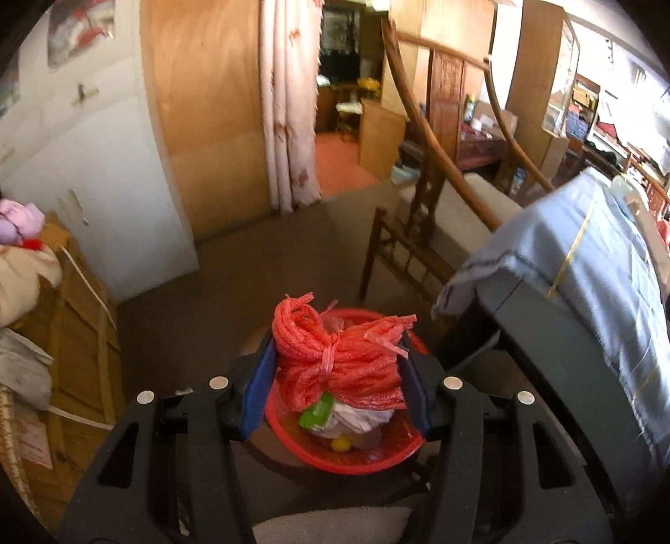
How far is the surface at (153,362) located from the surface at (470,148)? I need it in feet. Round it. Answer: 7 ft
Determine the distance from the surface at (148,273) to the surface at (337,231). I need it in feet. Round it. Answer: 3 ft
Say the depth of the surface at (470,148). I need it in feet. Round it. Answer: 5 ft
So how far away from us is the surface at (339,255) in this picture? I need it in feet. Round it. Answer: 4 ft
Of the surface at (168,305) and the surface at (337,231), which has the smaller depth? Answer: the surface at (168,305)
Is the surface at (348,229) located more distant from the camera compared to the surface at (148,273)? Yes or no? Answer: yes
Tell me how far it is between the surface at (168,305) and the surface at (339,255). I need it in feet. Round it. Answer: 3 ft
